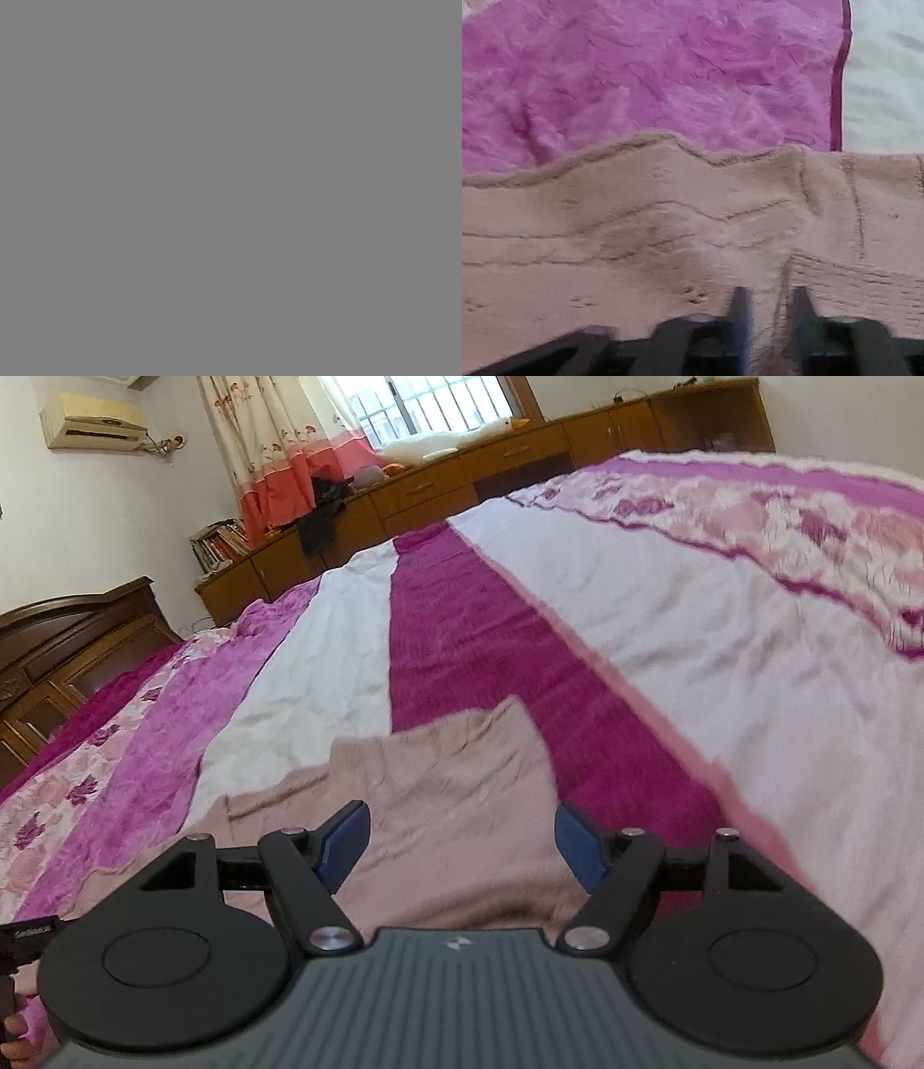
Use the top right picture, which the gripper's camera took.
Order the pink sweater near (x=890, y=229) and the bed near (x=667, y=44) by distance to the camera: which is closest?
The nearer one is the pink sweater.
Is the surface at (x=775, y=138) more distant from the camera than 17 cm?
Yes
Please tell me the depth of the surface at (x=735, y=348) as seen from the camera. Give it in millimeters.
95 mm or so.
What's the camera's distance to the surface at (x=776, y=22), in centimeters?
43.8 cm.
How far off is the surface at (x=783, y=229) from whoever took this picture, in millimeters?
Somewhere near 234 mm.
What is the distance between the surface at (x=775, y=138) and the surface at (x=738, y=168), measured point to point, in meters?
It comes to 0.058 m.
